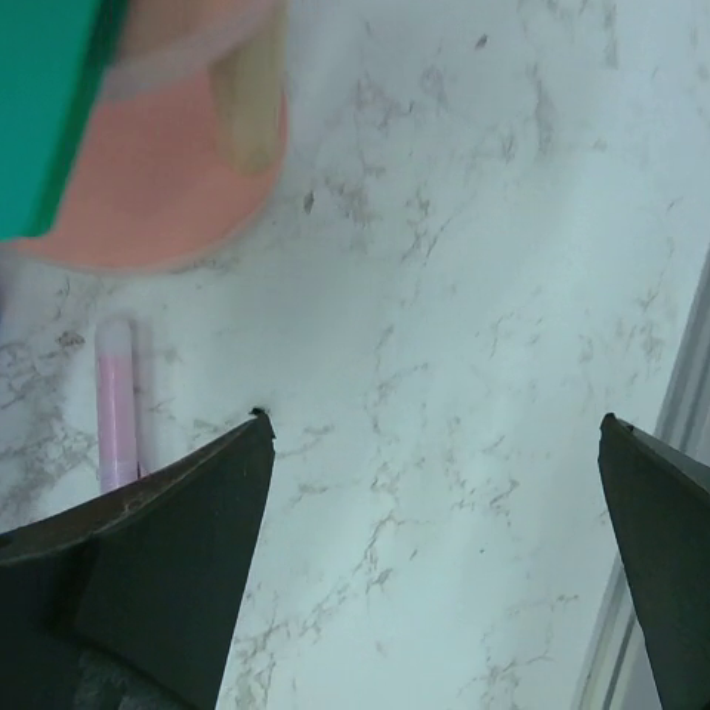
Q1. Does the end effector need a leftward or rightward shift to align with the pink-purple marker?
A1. Relative to my fingers, the pink-purple marker is on my left.

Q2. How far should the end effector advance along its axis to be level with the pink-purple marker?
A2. The approach depth from the fingertips to the pink-purple marker is about 63 millimeters.

